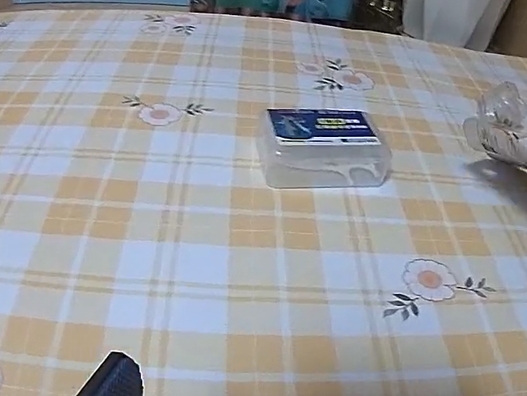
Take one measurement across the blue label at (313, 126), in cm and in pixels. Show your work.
Actual span ≈ 6.5 cm
Endpoints: (272, 126), (371, 127)
Span in the image = √((371 - 272)² + (127 - 126)²) = 99 px
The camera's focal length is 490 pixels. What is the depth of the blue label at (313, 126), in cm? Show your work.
Distance = focal length × actual span / span in the image = 490 × 6.5 / 99 = 32.2 cm
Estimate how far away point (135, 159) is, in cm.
28.9
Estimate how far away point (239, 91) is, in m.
0.374
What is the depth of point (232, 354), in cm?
20.5
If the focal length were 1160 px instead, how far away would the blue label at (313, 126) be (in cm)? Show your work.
Distance = focal length × actual span / span in the image = 1160 × 6.5 / 99 = 76.2 cm
